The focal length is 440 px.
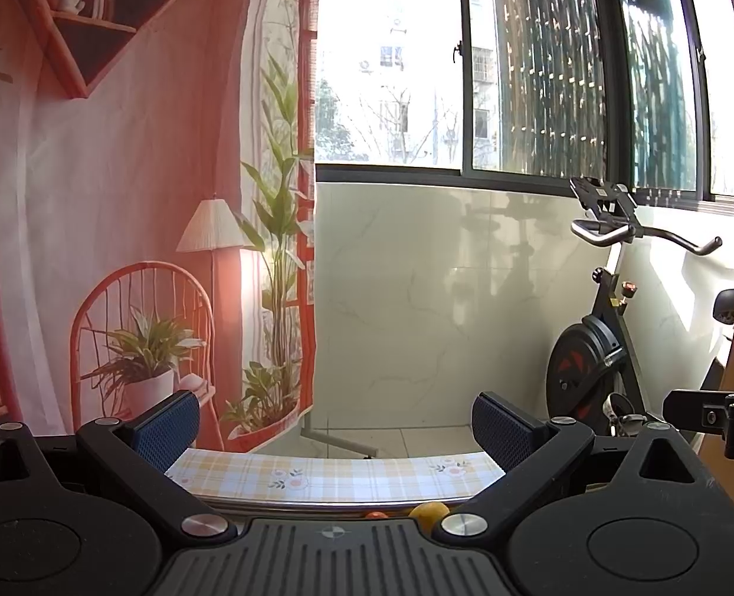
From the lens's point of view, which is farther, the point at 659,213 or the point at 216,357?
the point at 659,213

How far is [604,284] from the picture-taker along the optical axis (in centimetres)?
133.2

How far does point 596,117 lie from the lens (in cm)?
174.0

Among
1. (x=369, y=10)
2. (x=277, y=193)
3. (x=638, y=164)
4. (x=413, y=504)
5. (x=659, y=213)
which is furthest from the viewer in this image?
(x=638, y=164)

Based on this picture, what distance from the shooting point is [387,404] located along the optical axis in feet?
5.72

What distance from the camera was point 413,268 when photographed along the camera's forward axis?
1.65 meters

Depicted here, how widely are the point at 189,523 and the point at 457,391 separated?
1793 mm

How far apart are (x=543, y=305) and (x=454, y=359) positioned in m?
0.44

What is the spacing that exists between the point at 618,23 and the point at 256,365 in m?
2.14

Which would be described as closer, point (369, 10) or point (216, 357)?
point (216, 357)

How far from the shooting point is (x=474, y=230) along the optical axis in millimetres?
1646

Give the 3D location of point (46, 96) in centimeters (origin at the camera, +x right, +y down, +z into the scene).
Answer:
(-54.1, -34.6, 54.9)

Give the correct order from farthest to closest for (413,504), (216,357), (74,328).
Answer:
1. (216,357)
2. (74,328)
3. (413,504)

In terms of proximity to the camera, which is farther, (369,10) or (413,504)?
(369,10)

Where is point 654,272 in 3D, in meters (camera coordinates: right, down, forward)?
(1.072, -0.089, 1.386)

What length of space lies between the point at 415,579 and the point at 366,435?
173.0cm

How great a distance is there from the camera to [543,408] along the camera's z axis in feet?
5.98

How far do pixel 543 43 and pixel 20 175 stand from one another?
79.81 inches

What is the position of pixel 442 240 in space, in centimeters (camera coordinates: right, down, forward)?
(28.4, -21.6, 164.0)

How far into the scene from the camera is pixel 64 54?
55.3 cm

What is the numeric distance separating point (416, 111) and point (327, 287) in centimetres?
78.5

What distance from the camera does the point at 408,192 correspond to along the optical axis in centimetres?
158.7

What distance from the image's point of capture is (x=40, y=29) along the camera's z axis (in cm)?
49.1
